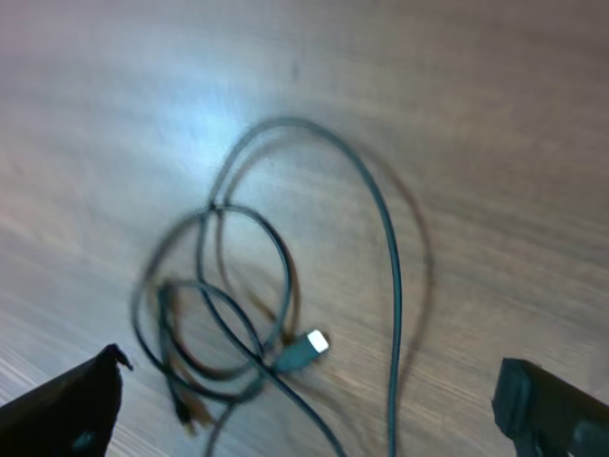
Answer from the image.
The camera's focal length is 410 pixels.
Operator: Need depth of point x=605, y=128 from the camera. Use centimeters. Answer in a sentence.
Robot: From where the picture was taken, point x=605, y=128 is about 26.2 centimeters away.
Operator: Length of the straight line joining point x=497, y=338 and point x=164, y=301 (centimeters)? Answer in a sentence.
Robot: Measured point to point, point x=497, y=338 and point x=164, y=301 are 28.0 centimeters apart.
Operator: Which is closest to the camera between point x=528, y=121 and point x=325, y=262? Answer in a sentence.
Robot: Comparing point x=528, y=121 with point x=325, y=262, the nearer to the camera is point x=528, y=121.
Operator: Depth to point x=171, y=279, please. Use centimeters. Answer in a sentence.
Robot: The distance from the camera to point x=171, y=279 comes out to 37.6 centimeters.
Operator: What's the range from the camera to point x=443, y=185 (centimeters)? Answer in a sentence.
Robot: Point x=443, y=185 lies at roughly 29.7 centimeters from the camera.
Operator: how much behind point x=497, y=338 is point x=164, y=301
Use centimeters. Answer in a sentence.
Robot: Point x=164, y=301 is farther from the camera than point x=497, y=338 by 9.9 centimeters.
